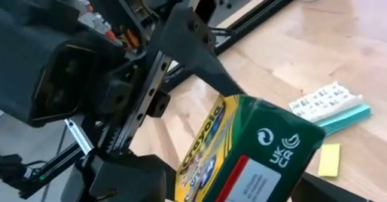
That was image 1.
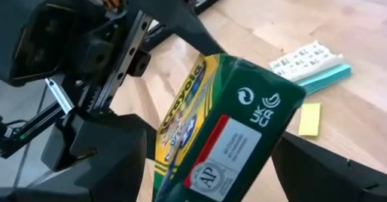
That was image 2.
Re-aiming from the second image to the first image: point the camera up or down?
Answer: up
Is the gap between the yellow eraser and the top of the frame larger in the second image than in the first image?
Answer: no
